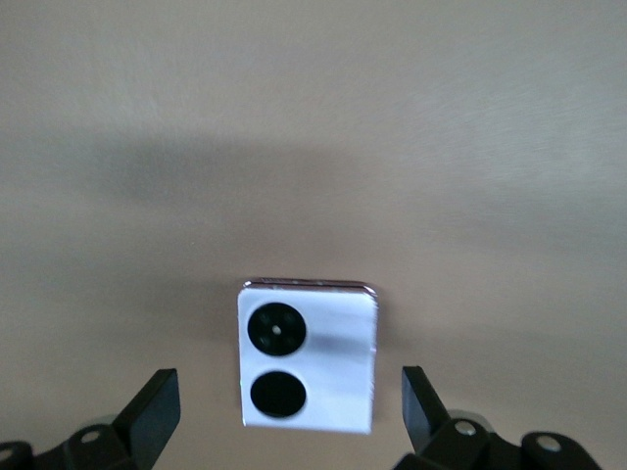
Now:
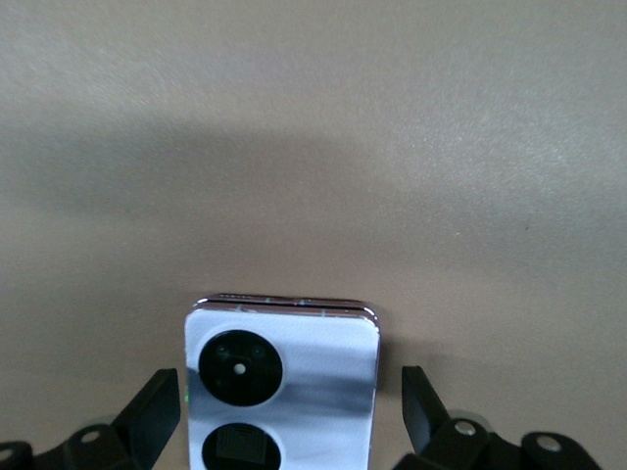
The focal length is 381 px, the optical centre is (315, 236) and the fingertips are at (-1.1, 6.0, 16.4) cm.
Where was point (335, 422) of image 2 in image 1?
[346, 369]
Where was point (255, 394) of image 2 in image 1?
[287, 348]
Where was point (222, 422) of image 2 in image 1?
[264, 370]
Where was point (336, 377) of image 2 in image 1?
[346, 337]
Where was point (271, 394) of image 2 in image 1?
[299, 348]
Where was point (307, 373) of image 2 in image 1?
[324, 334]
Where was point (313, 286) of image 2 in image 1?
[327, 270]
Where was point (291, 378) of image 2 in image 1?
[313, 337]
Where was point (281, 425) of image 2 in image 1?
[306, 372]
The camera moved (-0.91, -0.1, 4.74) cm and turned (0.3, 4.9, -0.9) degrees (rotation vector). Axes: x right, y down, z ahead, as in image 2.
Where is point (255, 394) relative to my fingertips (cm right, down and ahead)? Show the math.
In image 1: (287, 348)
Lens distortion: small
Without the rotation = (287, 348) rotated by (-0.3, -4.9, 0.9) degrees = (252, 351)
Disparity in y = 351 - 394 = -43 px
Pixels from centre = 351 - 236 = 115 px
Depth = (focal length * move down - pixels from centre * move ahead) / disparity = (381 * (-0.1) - 115 * 4.74) / (-43) = (-38.1 - 545.1) / (-43) = -583.2 / (-43) = 13.6 cm
Right of the camera = (x - centre x) * depth / focal length = (255 - 315) * 13.6 / 381 = -2.1 cm
Down from the camera = (y - centre y) * depth / focal length = (394 - 236) * 13.6 / 381 = 5.6 cm
Offset = (right, down, depth) - fingertips = (-2.1, 5.6, 13.6) - (-1.1, 6.0, 16.4) = (-1.0, -0.4, -2.8) cm
Between the fingers? maybe
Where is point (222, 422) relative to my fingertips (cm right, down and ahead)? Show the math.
In image 1: (264, 370)
Lens distortion: small
Without the rotation = (264, 370) rotated by (-0.3, -4.9, 0.9) degrees = (228, 373)
Disparity in y = 373 - 422 = -49 px
Pixels from centre = 373 - 236 = 137 px
Depth = (focal length * move down - pixels from centre * move ahead) / disparity = (381 * (-0.1) - 137 * 4.74) / (-49) = (-38.1 - 649.38) / (-49) = -687.48 / (-49) = 14.0 cm
Right of the camera = (x - centre x) * depth / focal length = (222 - 315) * 14.0 / 381 = -3.4 cm
Down from the camera = (y - centre y) * depth / focal length = (422 - 236) * 14.0 / 381 = 6.8 cm
Offset = (right, down, depth) - fingertips = (-3.4, 6.8, 14.0) - (-1.1, 6.0, 16.4) = (-2.3, 0.8, -2.4) cm
Between the fingers? maybe
